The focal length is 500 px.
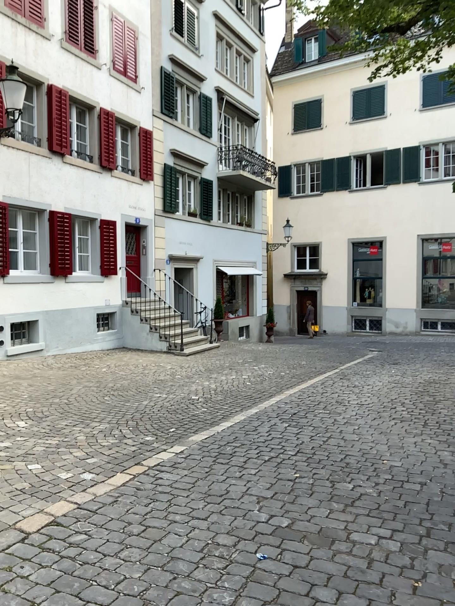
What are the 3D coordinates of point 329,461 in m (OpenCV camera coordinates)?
(0.83, 1.32, 4.15)

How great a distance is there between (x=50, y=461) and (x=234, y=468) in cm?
148

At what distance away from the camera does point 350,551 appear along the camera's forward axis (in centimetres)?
272

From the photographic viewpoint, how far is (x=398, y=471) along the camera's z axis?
394 cm

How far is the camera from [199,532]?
9.59 feet

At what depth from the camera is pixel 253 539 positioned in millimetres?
2840

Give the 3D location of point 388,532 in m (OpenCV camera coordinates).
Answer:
(0.93, 1.34, 2.93)

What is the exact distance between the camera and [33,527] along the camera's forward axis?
2951mm

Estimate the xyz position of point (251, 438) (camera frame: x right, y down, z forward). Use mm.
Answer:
(217, 1303, 4805)

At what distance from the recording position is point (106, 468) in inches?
155

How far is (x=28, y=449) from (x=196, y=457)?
143cm

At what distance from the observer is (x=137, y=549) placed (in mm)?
2740

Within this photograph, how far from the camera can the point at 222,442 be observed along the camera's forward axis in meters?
4.66

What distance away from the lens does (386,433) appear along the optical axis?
493cm
